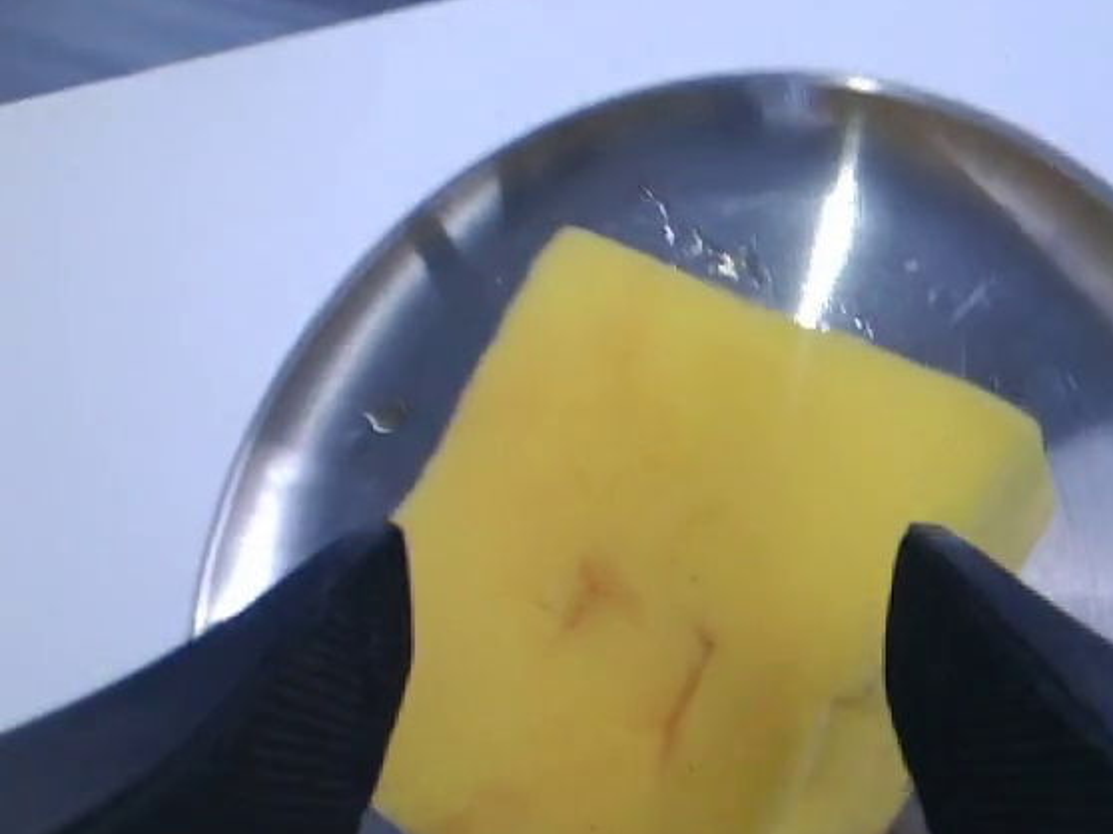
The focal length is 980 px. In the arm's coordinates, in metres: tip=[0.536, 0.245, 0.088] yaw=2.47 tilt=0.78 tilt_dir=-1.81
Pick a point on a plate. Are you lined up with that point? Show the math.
Plate: pixel (302, 449)
Going straight down, the gripper lands at: (744, 662)
Gap right in the picture ≈ -0.141 m
Gap up in the picture ≈ 0.060 m
Picture right, in the arm's axes = (cos(yaw), sin(yaw)) = (cos(2.47), sin(2.47)) = (-0.783, 0.622)
Picture up, in the arm's axes = (-sin(yaw), cos(yaw)) = (-0.622, -0.783)
Move = gap right · picture right + gap up · picture up = -0.141 · (-0.783, 0.622) + 0.060 · (-0.622, -0.783) = (0.073, -0.135) m
Goal = tip + move = (0.536, 0.245) + (0.073, -0.135) = (0.609, 0.110) m
Length of the move = √(0.073² + (-0.135)²) = 0.153 m
Lined up (within 0.02 m)? 0.153 ≥ 0.02, so no
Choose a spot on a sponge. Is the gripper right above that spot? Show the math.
Sponge: pixel (699, 509)
Going straight down, the gripper lands at: (744, 662)
Gap right in the picture ≈ -0.007 m
Gap up in the picture ≈ 0.025 m
Picture right, in the arm's axes = (cos(yaw), sin(yaw)) = (cos(2.47), sin(2.47)) = (-0.783, 0.622)
Picture up, in the arm's axes = (-sin(yaw), cos(yaw)) = (-0.622, -0.783)
Move = gap right · picture right + gap up · picture up = -0.007 · (-0.783, 0.622) + 0.025 · (-0.622, -0.783) = (-0.010, -0.024) m
Goal = tip + move = (0.536, 0.245) + (-0.010, -0.024) = (0.526, 0.221) m
Length of the move = √((-0.010)² + (-0.024)²) = 0.026 m
Lined up (within 0.02 m)? 0.026 ≥ 0.02, so no
